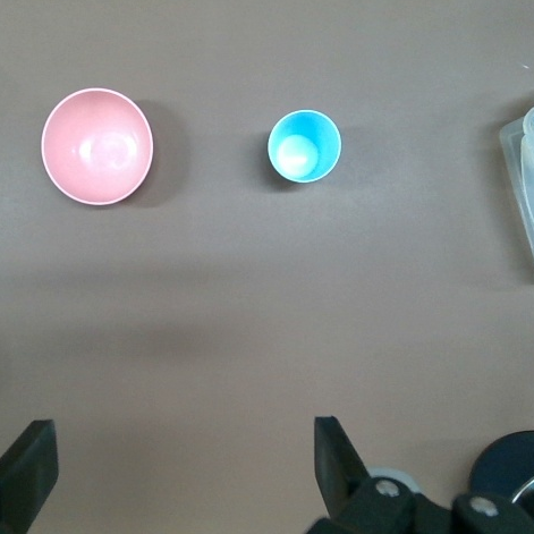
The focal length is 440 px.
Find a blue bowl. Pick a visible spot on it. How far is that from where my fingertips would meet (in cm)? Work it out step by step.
Where the fingertips would meet: at (186, 423), depth: about 16.4 cm
Blue bowl: at (305, 140), depth: about 54.0 cm
Ahead = object depth - fingertip depth = 54.0 - 16.4 = 37.6 cm
Right of the fingertips: about 12.1 cm
Down from the fingertips: about -21.2 cm
Straight-line distance = sqrt(ahead^2 + right^2 + down^2) = sqrt(37.6^2 + 12.1^2 + (-21.2)^2) = 44.8 cm
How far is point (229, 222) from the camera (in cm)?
56.4
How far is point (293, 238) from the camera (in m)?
0.559
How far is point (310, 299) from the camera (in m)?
0.565
